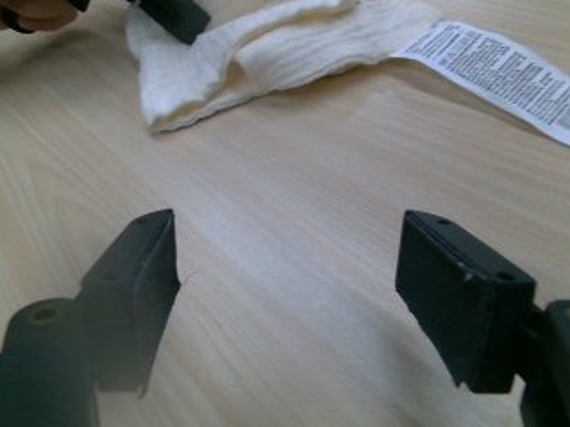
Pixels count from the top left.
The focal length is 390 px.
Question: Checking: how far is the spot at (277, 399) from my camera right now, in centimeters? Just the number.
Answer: 12.2

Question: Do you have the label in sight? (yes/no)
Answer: Yes

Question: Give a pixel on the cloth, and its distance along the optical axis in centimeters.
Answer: (268, 45), 19.5 centimeters

